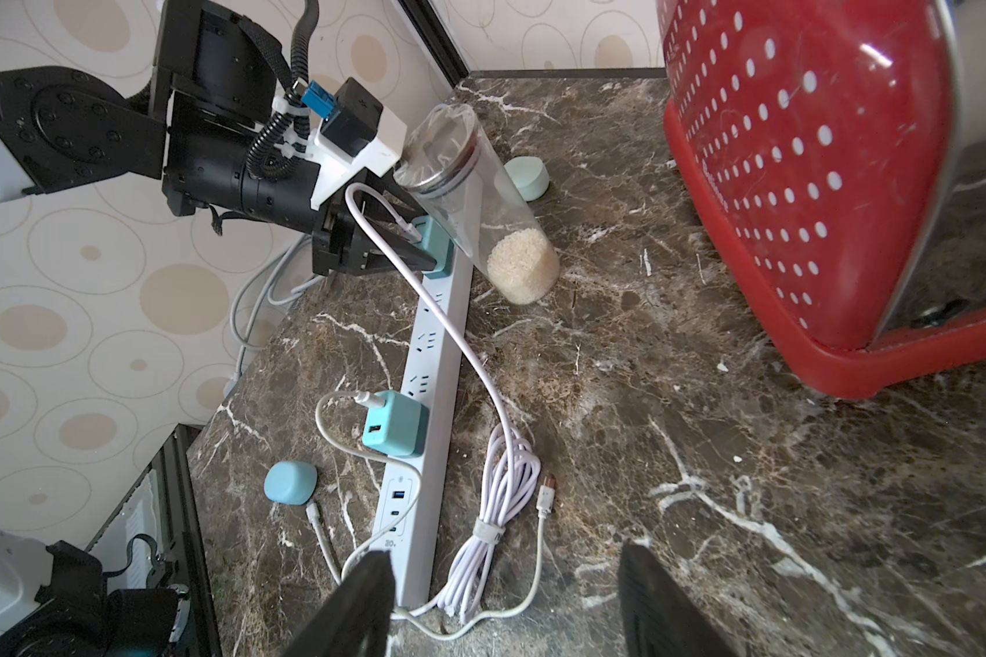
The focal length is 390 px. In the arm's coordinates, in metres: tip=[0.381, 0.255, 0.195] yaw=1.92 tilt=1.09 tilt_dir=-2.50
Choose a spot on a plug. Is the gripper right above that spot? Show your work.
Plug: pixel (396, 426)
Going straight down, the gripper lands at: (654, 590)
Offset right in the image ≈ -0.154 m
Offset up in the image ≈ 0.097 m
Image right, in the arm's axes = (cos(yaw), sin(yaw)) = (cos(1.92), sin(1.92)) = (-0.342, 0.940)
Image up, in the arm's axes = (-sin(yaw), cos(yaw)) = (-0.940, -0.342)
Move = offset right * image right + offset up * image up = -0.154 * (-0.342, 0.940) + 0.097 * (-0.940, -0.342) = (-0.039, -0.178) m
Goal = tip + move = (0.381, 0.255) + (-0.039, -0.178) = (0.342, 0.077) m
Length of the move = sqrt((-0.039)^2 + (-0.178)^2) = 0.182 m
Lined up (within 0.02 m)? 0.182 >= 0.02, so no
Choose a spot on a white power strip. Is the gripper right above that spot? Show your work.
White power strip: pixel (430, 378)
Going straight down, the gripper lands at: (654, 590)
Offset right in the image ≈ -0.158 m
Offset up in the image ≈ 0.152 m
Image right, in the arm's axes = (cos(yaw), sin(yaw)) = (cos(1.92), sin(1.92)) = (-0.342, 0.940)
Image up, in the arm's axes = (-sin(yaw), cos(yaw)) = (-0.940, -0.342)
Move = offset right * image right + offset up * image up = -0.158 * (-0.342, 0.940) + 0.152 * (-0.940, -0.342) = (-0.089, -0.201) m
Goal = tip + move = (0.381, 0.255) + (-0.089, -0.201) = (0.292, 0.054) m
Length of the move = sqrt((-0.089)^2 + (-0.201)^2) = 0.220 m
Lined up (within 0.02 m)? 0.220 >= 0.02, so no
